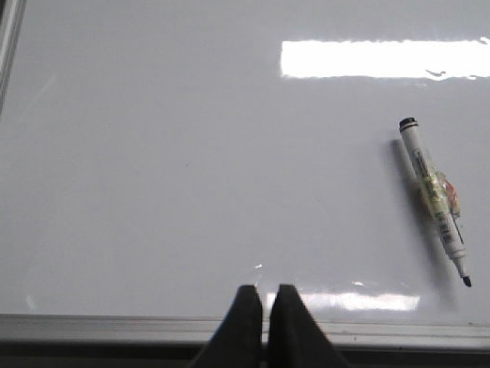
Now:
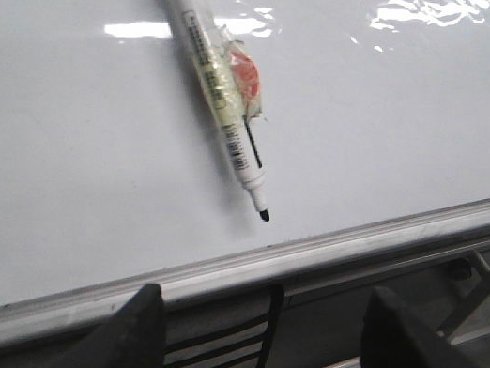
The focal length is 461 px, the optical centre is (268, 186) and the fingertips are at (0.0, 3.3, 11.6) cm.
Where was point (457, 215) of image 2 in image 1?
out of view
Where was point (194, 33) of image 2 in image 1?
[420, 160]
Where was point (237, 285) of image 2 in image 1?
[446, 347]
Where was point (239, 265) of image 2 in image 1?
[446, 331]
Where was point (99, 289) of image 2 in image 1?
[347, 324]
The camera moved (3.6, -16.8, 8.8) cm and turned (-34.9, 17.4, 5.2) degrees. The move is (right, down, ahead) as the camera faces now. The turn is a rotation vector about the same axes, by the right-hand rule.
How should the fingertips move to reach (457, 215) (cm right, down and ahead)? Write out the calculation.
In image 1: out of view, so can't triangulate
Estimated depth ≈ 31.2 cm
Right of the camera = (x − centre x) × depth / focal length = (457 − 268) × 31.2 / 461 = 12.8 cm
Down from the camera = (y − centre y) × depth / focal length = (215 − 186) × 31.2 / 461 = 2.0 cm
Offset = (right, down, depth) − fingertips = (12.8, 2.0, 31.2) − (0.0, 3.3, 11.6) = (12.8, -1.3, 19.6) cm
Would closing now pinch that exact spot? no
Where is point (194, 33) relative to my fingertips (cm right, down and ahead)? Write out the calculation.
In image 1: (420, 160)
Lens distortion: small
Without the rotation = (420, 160) rotated by (34.9, -17.4, -5.2) degrees = (272, -177)
Disparity in y = -177 − 33 = -210 px
Pixels from centre = -177 − 186 = -363 px
Depth = (focal length × move down − pixels from centre × move ahead) / disparity = (461 × (-16.8) − (-363) × 8.8) / (-210) = (-7744.8 − (-3194.4)) / (-210) = -4550.4 / (-210) = 21.7 cm
Right of the camera = (x − centre x) × depth / focal length = (194 − 268) × 21.7 / 461 = -3.5 cm
Down from the camera = (y − centre y) × depth / focal length = (33 − 186) × 21.7 / 461 = -7.2 cm
Offset = (right, down, depth) − fingertips = (-3.5, -7.2, 21.7) − (0.0, 3.3, 11.6) = (-3.5, -10.5, 10.1) cm
Would closing now pinch that exact spot? no
